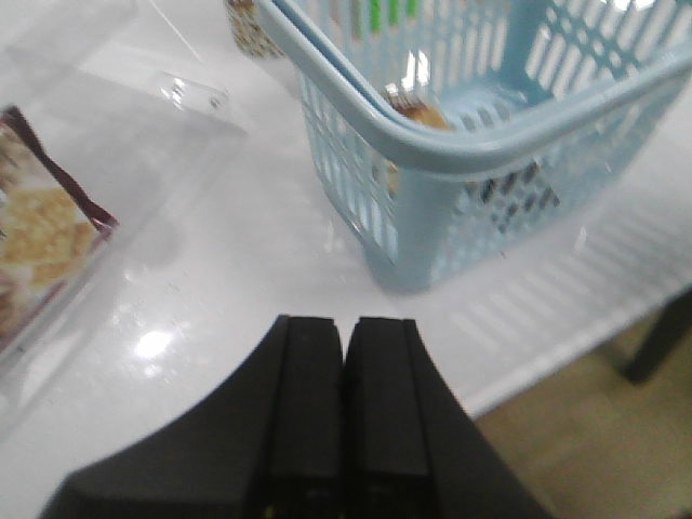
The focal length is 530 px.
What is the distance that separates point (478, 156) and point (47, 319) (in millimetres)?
337

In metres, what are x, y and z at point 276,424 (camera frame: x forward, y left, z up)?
(0.079, 0.011, -0.028)

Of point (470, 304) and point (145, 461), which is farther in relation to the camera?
point (470, 304)

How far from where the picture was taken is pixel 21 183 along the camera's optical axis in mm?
368

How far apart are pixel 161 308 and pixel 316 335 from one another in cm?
34.3

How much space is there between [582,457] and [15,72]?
3.928 feet

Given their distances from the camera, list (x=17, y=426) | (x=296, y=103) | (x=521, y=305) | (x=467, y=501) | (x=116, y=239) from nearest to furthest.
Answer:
(x=467, y=501) < (x=17, y=426) < (x=521, y=305) < (x=116, y=239) < (x=296, y=103)

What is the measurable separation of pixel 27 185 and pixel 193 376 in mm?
177

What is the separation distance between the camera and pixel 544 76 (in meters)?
0.543

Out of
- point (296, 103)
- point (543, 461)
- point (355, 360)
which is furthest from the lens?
point (543, 461)

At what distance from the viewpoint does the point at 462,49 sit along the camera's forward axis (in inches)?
20.27

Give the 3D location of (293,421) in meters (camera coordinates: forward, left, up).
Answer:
(0.081, 0.008, -0.028)

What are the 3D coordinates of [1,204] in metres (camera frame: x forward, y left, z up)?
(0.358, 0.231, 0.020)

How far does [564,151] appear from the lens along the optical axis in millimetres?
356

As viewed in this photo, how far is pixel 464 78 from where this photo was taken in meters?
0.546

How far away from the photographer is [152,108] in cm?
56.1

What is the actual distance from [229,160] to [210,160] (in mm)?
19

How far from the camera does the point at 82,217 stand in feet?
1.359

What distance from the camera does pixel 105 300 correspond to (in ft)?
1.383

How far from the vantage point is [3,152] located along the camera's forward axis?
1.173 ft

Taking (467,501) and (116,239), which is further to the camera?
(116,239)

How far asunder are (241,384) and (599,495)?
48.17 inches

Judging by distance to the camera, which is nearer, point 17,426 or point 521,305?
point 17,426
